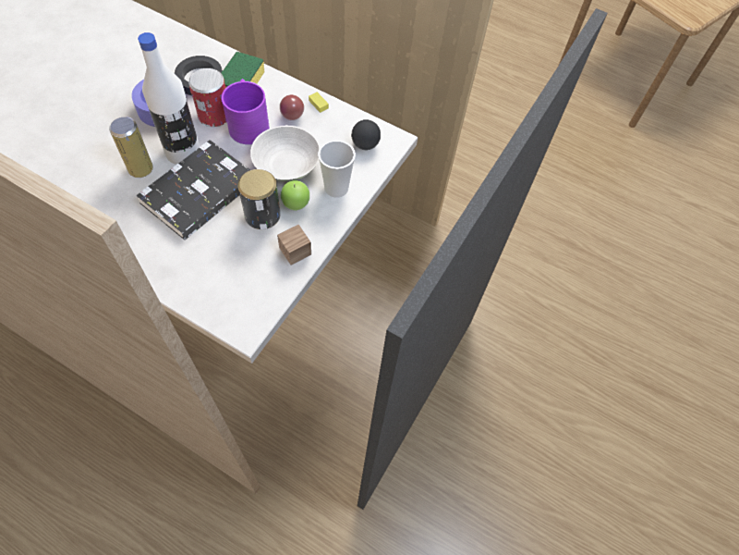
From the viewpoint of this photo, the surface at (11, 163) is 0.61 m away.
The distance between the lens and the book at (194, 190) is 1.27 m.
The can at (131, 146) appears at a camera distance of 1.23 m.
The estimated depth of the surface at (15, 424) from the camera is 1.74 m.
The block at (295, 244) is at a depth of 1.19 m.
